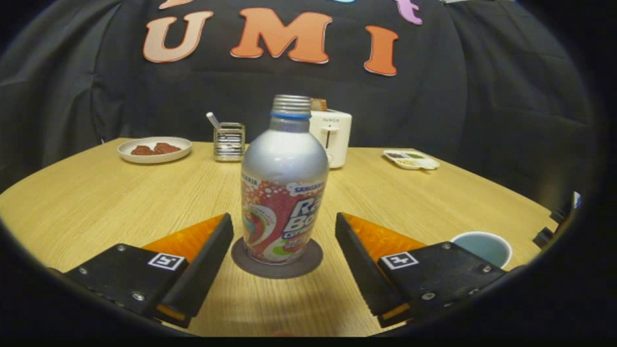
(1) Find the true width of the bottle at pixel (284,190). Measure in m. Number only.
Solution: 0.061
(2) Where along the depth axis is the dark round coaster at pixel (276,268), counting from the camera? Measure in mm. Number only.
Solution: 167
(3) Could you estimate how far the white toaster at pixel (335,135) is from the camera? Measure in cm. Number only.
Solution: 46.8
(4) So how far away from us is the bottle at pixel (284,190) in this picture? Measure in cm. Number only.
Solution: 13.7
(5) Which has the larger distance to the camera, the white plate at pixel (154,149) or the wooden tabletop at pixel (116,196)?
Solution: white plate
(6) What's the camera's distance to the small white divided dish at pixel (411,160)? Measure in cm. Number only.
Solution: 51.1
